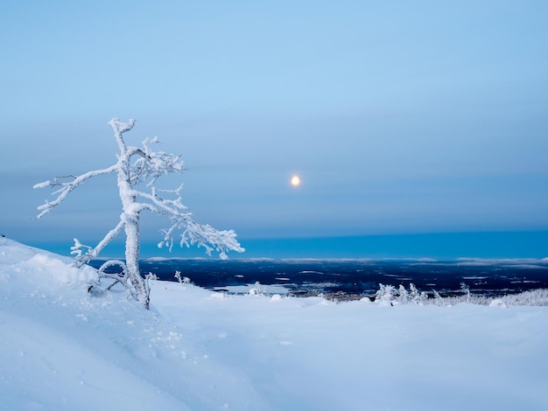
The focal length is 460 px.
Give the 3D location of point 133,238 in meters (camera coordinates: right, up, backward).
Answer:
(-3.33, -0.78, -10.85)

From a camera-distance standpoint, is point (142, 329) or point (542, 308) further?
point (542, 308)

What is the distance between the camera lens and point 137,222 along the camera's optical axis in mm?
10805

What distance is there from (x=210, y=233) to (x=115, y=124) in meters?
3.47

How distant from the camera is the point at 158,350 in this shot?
26.8ft

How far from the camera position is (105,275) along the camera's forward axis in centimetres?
1002

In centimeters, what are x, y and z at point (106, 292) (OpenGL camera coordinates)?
(-355, -184, -969)

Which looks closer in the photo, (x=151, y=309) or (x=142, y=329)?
(x=142, y=329)

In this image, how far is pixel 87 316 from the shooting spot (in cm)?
823

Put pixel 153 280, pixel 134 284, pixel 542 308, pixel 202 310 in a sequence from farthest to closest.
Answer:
pixel 153 280
pixel 202 310
pixel 542 308
pixel 134 284

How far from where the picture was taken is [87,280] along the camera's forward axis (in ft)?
31.0

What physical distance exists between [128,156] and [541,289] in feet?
134

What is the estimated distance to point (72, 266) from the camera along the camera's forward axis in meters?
9.88

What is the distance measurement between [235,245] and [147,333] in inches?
120

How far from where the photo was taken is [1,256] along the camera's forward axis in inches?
411

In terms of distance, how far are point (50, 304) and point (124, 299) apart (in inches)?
76.8

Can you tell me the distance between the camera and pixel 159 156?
1138cm

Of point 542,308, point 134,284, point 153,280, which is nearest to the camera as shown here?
point 134,284

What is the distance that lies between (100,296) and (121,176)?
2.97 metres

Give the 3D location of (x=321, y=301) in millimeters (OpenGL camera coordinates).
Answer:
(1965, -3948, -18859)

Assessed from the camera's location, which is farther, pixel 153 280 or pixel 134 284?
pixel 153 280

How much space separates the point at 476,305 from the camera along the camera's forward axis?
15141 mm

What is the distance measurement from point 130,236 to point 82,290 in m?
1.96
